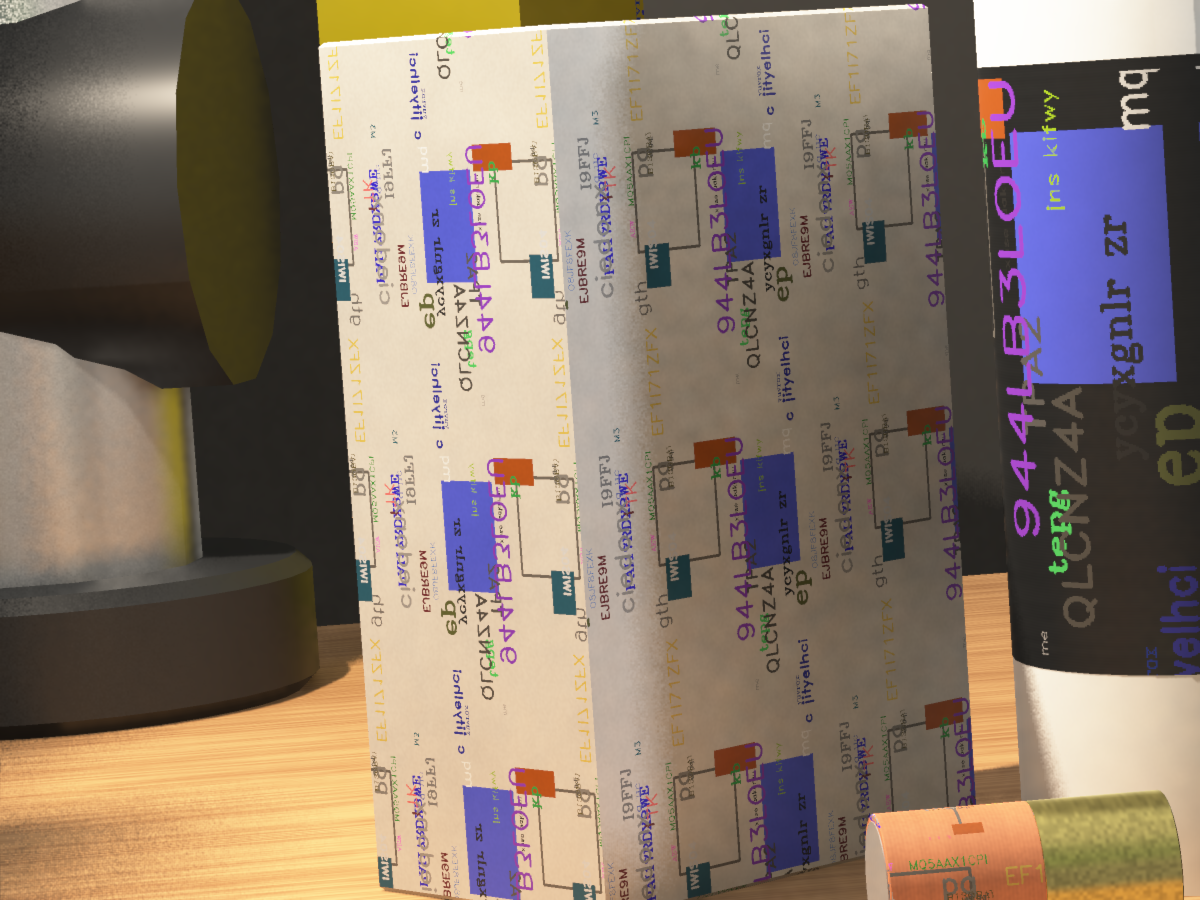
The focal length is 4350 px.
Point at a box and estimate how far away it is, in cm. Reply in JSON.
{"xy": [647, 448], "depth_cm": 79.6}
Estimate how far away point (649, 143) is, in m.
0.795
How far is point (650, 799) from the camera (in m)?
0.798
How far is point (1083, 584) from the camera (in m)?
0.784
